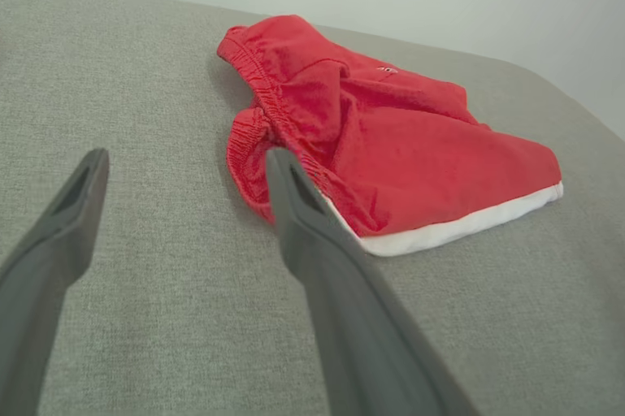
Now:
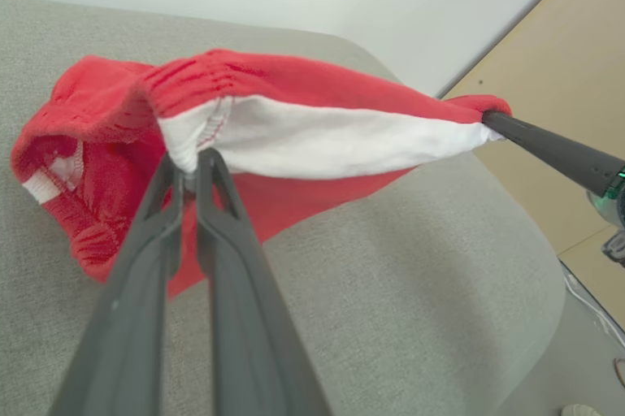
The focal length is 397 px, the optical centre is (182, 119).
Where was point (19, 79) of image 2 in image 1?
hidden
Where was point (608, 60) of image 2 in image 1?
out of view
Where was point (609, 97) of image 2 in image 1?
out of view
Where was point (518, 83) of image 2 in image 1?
out of view
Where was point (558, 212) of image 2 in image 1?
out of view
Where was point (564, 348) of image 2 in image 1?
out of view
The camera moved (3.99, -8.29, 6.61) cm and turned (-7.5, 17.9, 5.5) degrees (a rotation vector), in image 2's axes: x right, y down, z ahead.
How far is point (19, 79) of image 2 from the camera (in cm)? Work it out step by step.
In image 1: hidden, so can't triangulate
Estimated depth ≈ 28.9 cm
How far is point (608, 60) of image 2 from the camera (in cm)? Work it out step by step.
In image 1: out of view, so can't triangulate
Estimated depth ≈ 105.7 cm
